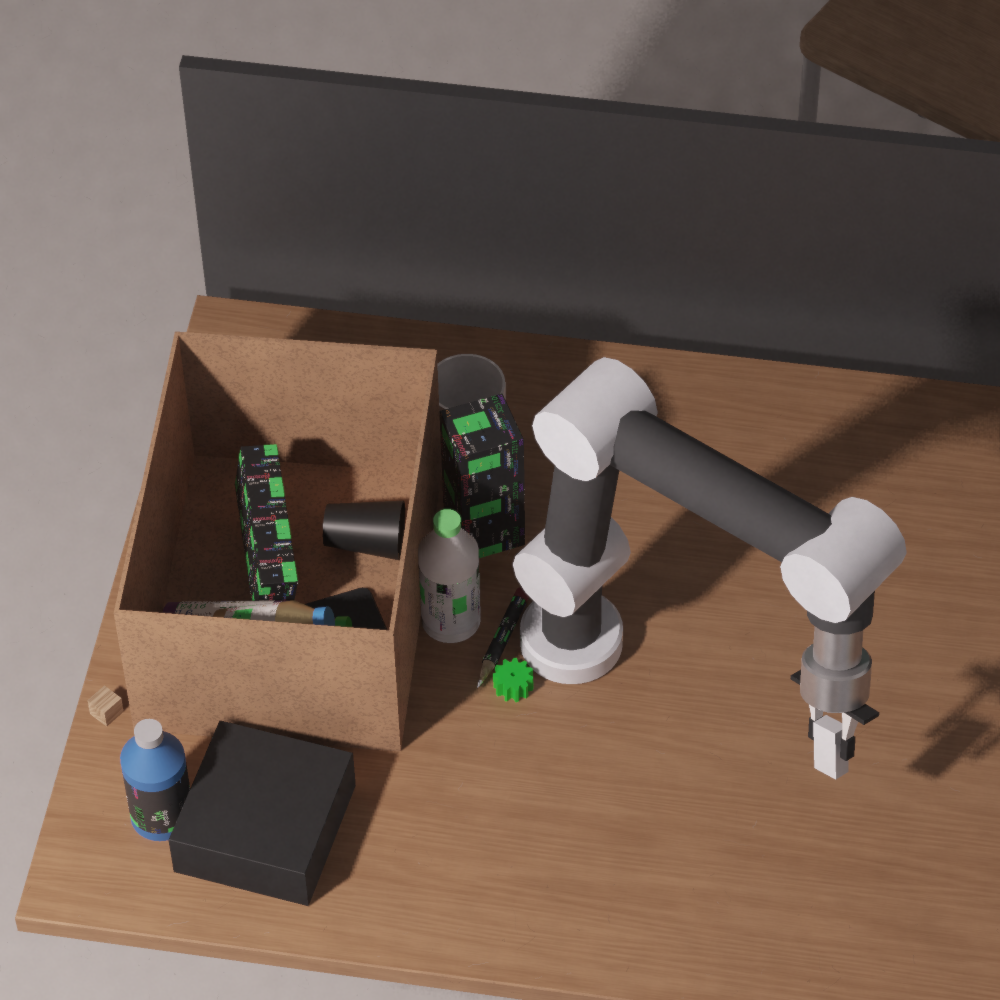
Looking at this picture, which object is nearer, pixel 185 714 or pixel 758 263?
pixel 185 714

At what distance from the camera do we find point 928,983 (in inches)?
140.86

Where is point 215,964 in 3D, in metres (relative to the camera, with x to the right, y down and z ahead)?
(-0.383, 0.625, 4.572)

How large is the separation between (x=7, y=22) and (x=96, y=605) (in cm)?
124.6

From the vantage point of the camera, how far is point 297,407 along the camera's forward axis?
3943mm

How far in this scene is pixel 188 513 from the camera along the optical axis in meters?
3.979

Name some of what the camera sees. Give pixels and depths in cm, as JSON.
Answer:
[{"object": "marker", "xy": [503, 633], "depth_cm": 384.8}, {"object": "cup", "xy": [366, 527], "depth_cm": 388.7}]

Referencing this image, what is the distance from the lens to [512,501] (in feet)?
12.711

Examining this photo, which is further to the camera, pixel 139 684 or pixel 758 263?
pixel 758 263

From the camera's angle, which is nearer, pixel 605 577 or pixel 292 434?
pixel 605 577

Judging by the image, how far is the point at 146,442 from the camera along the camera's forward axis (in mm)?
5139

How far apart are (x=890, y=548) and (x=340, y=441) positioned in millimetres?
799

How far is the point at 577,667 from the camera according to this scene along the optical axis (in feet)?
12.458

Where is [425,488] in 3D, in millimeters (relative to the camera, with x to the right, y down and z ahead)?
(-84, -13, 3831)

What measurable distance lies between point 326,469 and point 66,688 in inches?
38.80

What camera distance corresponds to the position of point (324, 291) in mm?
4260

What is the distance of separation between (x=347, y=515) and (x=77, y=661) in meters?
1.103

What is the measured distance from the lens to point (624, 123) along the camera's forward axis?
12.934 feet
